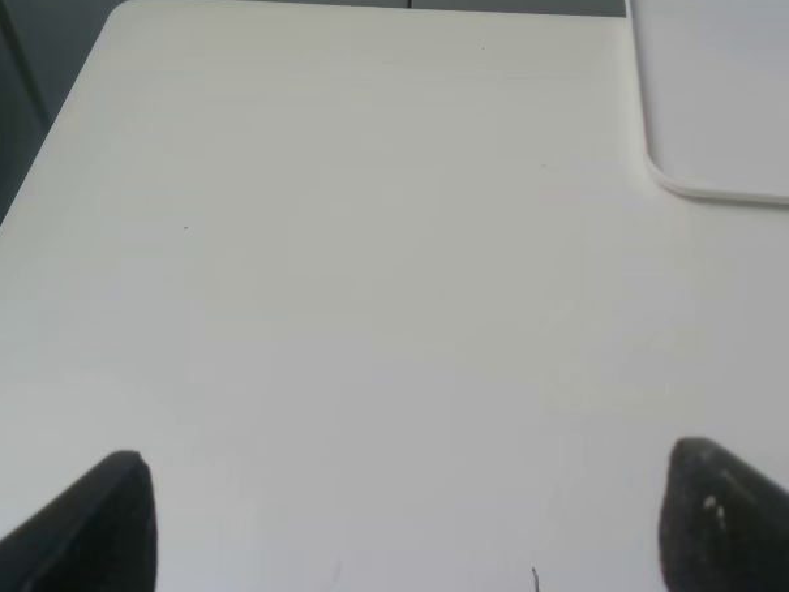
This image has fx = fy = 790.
fingertip plane to the tray at (711, 84)	383 millimetres
the tray at (711, 84) horizontal side vs hand	Right
